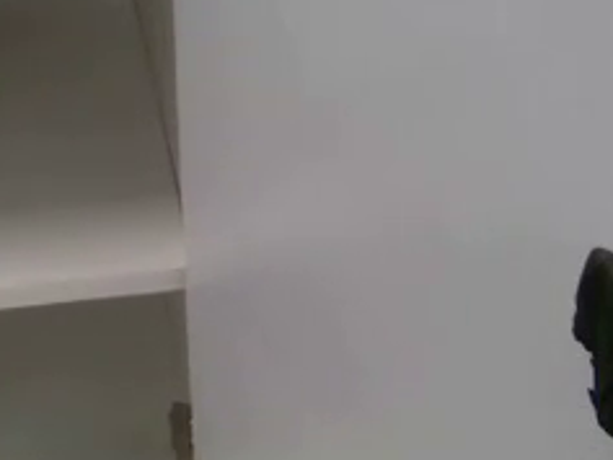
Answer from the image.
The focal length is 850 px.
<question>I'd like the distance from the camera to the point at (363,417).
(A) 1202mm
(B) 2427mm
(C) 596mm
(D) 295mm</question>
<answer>(D) 295mm</answer>
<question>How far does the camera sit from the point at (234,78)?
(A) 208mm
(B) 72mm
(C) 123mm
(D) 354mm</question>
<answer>(D) 354mm</answer>
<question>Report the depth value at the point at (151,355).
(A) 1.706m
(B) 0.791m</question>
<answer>(B) 0.791m</answer>
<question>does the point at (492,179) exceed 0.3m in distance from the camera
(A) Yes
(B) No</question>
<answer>(B) No</answer>
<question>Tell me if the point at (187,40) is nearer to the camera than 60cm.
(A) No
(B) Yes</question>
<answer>(B) Yes</answer>
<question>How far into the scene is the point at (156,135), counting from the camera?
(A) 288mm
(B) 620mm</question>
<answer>(B) 620mm</answer>
